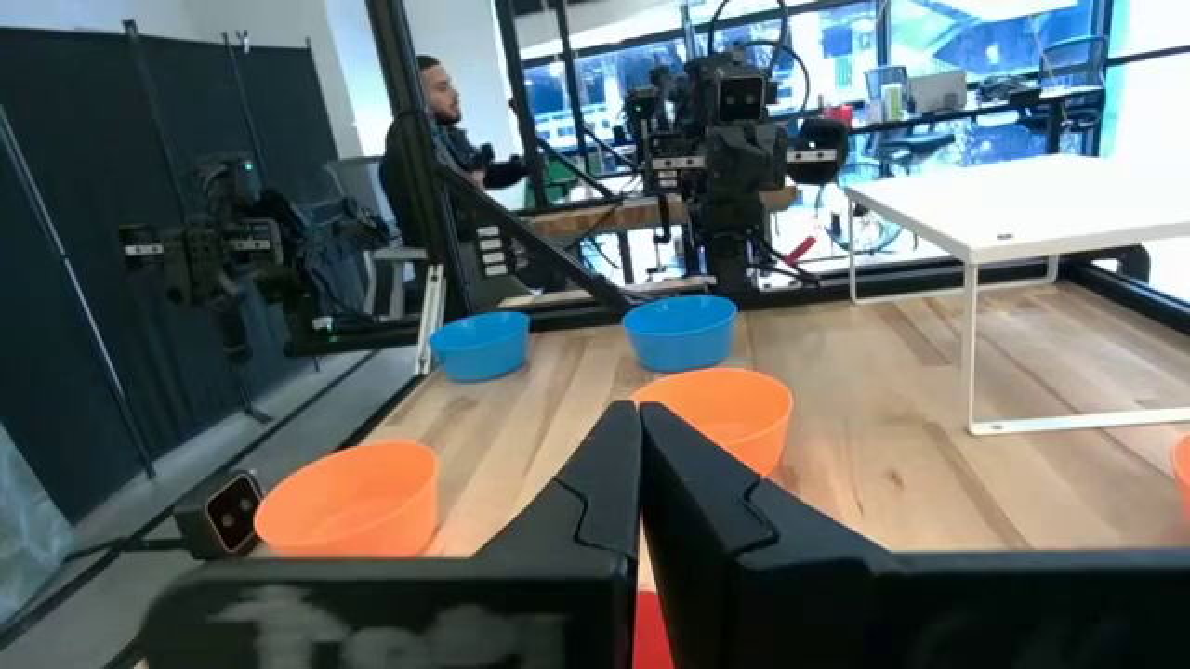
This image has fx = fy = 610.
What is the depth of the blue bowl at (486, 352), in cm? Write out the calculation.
Actual size ≈ 10.0 cm
Edge pixels: (437, 359), (526, 337)
Size in the image = √((526 − 437)² + (359 − 337)²) = 92 px
Distance = focal length × actual size ÷ size in the image = 610 × 10.0 ÷ 92 = 66.3 cm
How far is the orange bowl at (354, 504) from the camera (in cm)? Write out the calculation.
Actual size ≈ 11.7 cm
Edge pixels: (264, 498), (436, 498)
Size in the image = 436 − 264 = 172 px
Distance = focal length × actual size ÷ size in the image = 610 × 11.7 ÷ 172 = 41.5 cm
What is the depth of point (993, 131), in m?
4.258
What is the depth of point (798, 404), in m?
0.504
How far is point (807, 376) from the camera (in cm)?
55.0
